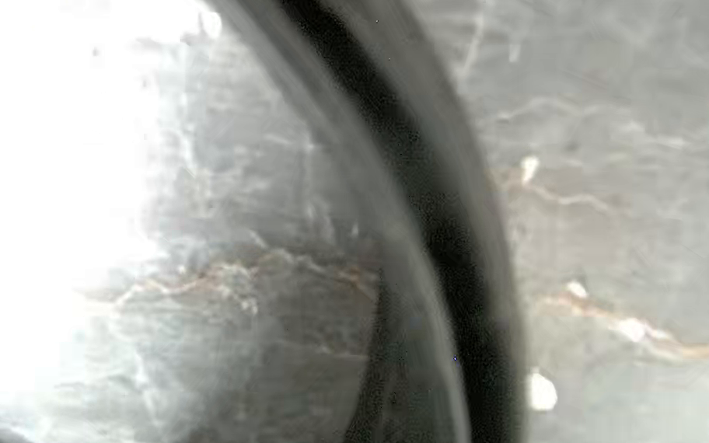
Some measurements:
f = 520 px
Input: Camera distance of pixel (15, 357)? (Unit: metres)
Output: 0.075 metres
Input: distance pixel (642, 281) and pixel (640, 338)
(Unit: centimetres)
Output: 1.0 centimetres
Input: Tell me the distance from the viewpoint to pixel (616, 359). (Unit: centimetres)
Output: 8.7 centimetres
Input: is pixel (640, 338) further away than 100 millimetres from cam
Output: no
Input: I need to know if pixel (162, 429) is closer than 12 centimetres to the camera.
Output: yes
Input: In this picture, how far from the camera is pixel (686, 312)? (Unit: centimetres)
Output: 8.4 centimetres
